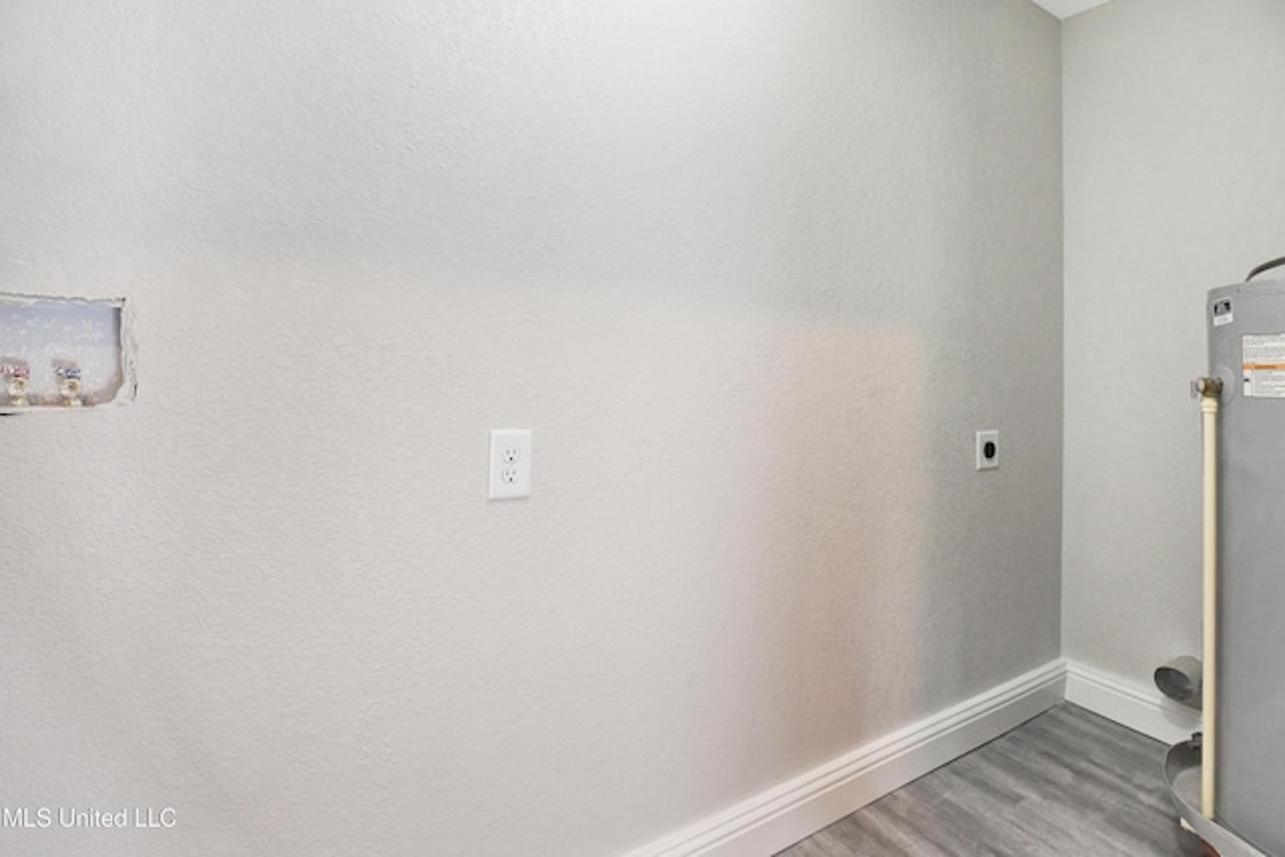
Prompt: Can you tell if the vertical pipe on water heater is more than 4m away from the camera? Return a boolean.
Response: false

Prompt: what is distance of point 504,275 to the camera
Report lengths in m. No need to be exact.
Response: 1.4m

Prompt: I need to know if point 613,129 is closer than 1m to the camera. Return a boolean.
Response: false

